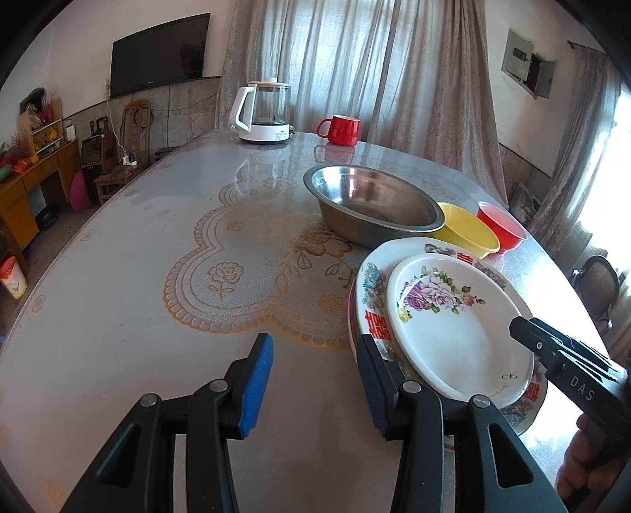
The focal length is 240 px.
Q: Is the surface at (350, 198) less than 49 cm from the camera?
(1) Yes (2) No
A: (1) Yes
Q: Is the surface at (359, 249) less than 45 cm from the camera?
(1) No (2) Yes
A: (2) Yes
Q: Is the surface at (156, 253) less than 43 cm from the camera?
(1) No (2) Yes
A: (2) Yes
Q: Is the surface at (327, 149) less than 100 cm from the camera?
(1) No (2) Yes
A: (2) Yes
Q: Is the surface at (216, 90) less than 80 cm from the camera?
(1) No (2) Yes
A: (1) No
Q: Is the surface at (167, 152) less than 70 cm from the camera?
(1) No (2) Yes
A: (1) No
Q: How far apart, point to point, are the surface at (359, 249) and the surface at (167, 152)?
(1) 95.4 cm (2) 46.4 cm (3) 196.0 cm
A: (3) 196.0 cm
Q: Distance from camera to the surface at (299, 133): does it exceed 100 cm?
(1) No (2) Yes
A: (1) No
